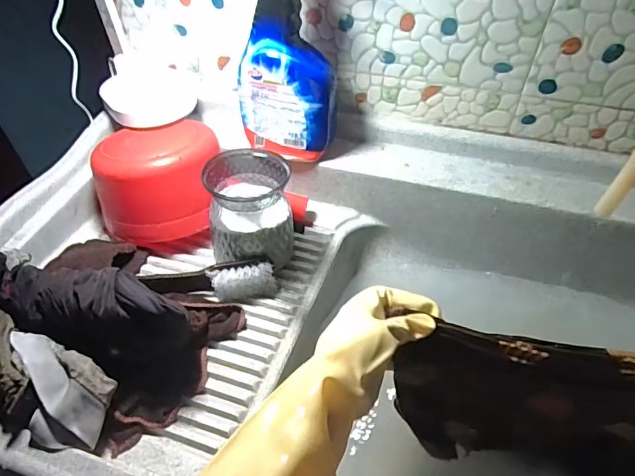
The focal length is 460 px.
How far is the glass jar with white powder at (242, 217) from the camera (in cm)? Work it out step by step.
Edge pixels: (246, 148), (246, 258)
Physical size ≈ 13.9 cm
Size in the image = 258 − 148 = 110 px
Depth = focal length × physical size / size in the image = 460 × 13.9 / 110 = 58.1 cm
